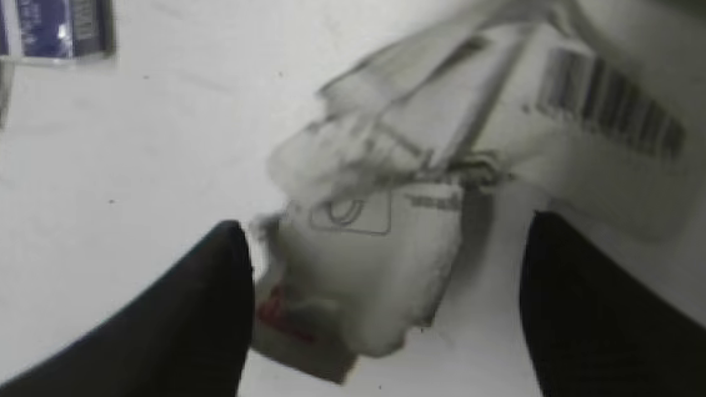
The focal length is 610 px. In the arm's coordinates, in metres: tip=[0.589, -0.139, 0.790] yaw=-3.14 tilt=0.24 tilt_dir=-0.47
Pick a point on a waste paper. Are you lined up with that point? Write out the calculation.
Waste paper: pixel (391, 197)
Spot straight below the gripper: (395, 246)
Offset right in the image ≈ -0.001 m
Offset up in the image ≈ 0.011 m
Image right, in the arm's axes = (cos(yaw), sin(yaw)) = (cos(-3.14), sin(-3.14)) = (-1.000, -0.002)
Image up, in the arm's axes = (-sin(yaw), cos(yaw)) = (0.002, -1.000)
Move = offset right · image right + offset up · image up = -0.001 · (-1.000, -0.002) + 0.011 · (0.002, -1.000) = (0.001, -0.011) m
New position = tip + move = (0.589, -0.139) + (0.001, -0.011) = (0.590, -0.150) m
Distance to move = √(0.001² + (-0.011)²) = 0.011 m
Lined up (within 0.02 m)? 0.011 < 0.02, so yes
